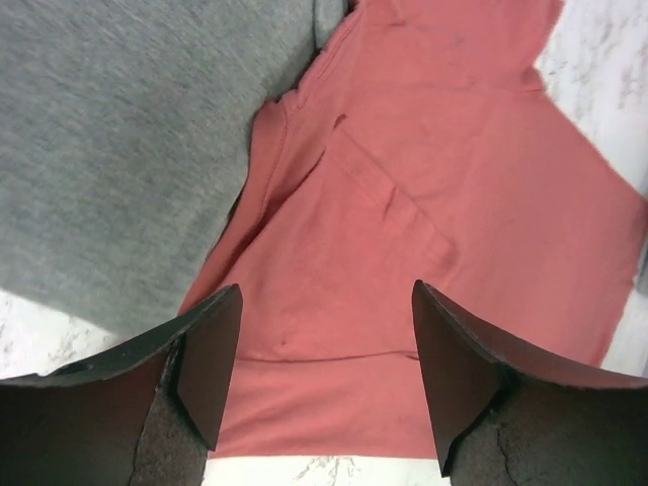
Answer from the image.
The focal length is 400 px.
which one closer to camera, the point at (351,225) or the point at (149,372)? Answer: the point at (149,372)
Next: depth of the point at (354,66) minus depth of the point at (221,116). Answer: 3.3 inches
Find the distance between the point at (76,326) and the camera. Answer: 8.7 inches
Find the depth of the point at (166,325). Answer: 4.0 inches
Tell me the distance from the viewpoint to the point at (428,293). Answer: 5.2 inches
